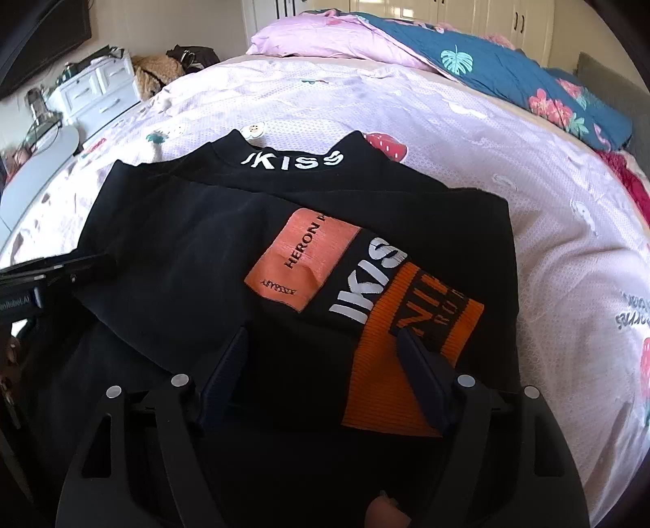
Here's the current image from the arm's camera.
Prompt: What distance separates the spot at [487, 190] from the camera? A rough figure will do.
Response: 20 cm

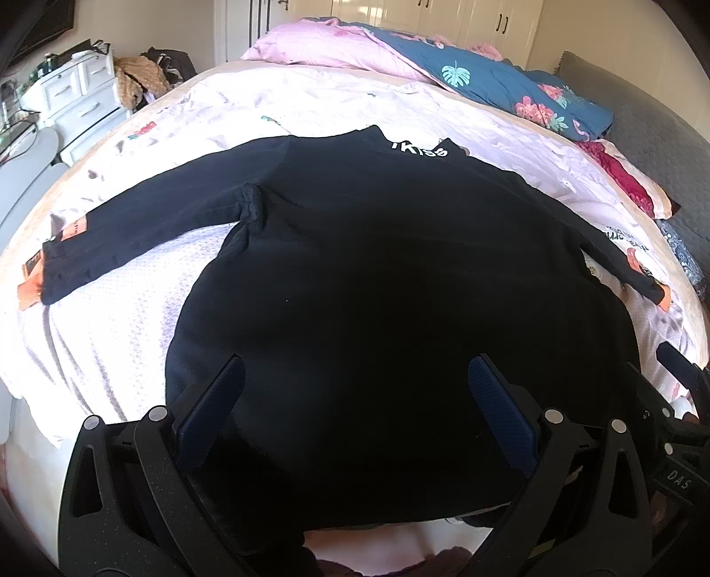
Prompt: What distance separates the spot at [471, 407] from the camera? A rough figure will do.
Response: 15 cm

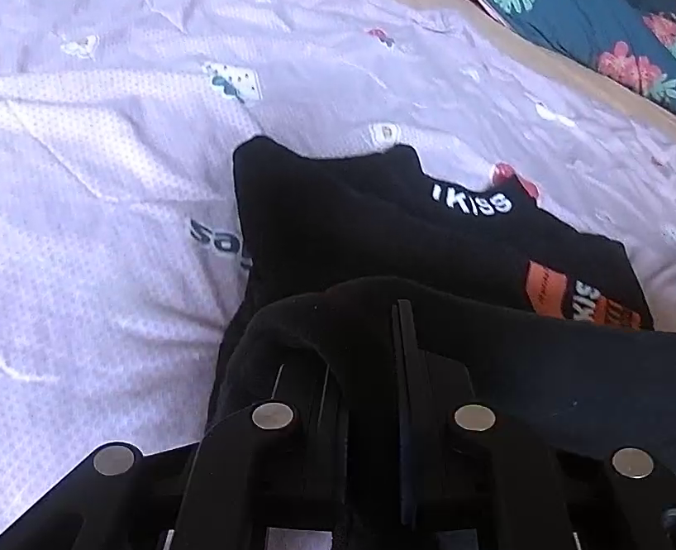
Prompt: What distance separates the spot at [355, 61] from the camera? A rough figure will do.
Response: 54 cm

